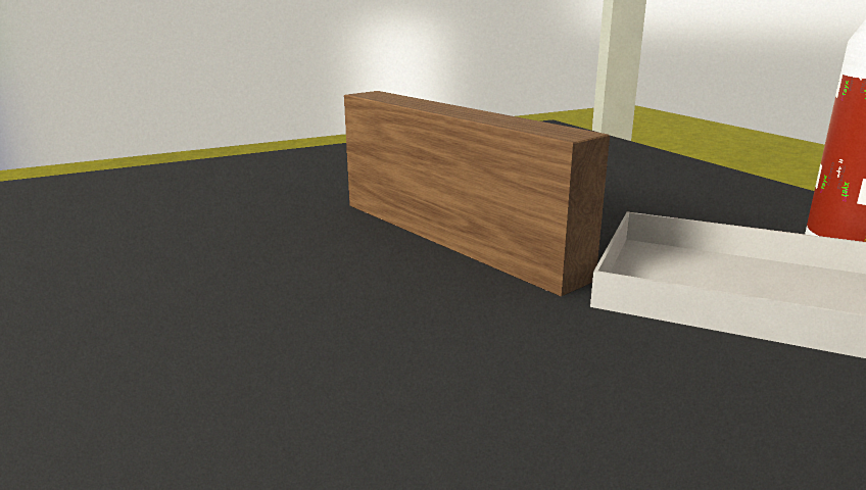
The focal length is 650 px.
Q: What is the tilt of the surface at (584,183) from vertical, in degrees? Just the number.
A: 0
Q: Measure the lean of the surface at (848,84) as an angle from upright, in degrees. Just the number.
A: 0
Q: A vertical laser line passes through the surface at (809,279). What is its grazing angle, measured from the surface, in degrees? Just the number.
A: 90
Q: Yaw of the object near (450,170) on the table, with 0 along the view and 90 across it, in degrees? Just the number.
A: 40
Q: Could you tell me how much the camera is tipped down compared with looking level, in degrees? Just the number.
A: 22
